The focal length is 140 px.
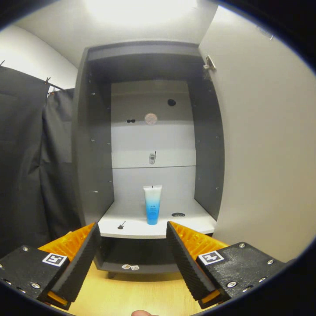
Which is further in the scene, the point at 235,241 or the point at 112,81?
the point at 112,81

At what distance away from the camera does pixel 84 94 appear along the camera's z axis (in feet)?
0.97

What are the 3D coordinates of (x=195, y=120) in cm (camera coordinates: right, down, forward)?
(15.3, -16.6, 53.7)

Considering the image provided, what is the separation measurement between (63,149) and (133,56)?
29.73 inches

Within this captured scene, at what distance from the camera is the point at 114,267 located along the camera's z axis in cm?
31.1

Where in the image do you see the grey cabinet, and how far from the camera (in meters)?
[96, 145], 0.393 meters

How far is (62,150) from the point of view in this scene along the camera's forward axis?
0.76m

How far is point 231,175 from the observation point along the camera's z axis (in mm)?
278

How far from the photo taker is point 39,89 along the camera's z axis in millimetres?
724

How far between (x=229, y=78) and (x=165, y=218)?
45.0cm

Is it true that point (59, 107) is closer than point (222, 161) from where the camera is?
No

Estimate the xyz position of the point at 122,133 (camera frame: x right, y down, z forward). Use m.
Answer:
(-0.138, -0.115, 0.554)

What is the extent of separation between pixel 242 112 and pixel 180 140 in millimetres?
357

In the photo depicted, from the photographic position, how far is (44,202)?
0.68 metres

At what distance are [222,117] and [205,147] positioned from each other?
177 mm

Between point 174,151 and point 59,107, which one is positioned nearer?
point 174,151

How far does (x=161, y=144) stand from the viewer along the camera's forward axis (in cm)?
56.2

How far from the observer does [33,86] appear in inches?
25.77
